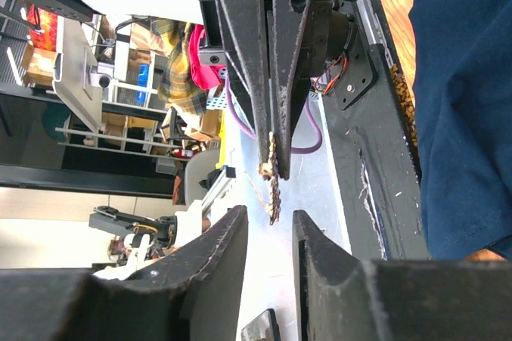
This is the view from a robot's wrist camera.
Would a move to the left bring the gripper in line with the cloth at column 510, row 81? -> no
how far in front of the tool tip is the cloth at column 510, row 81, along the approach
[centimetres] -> 12
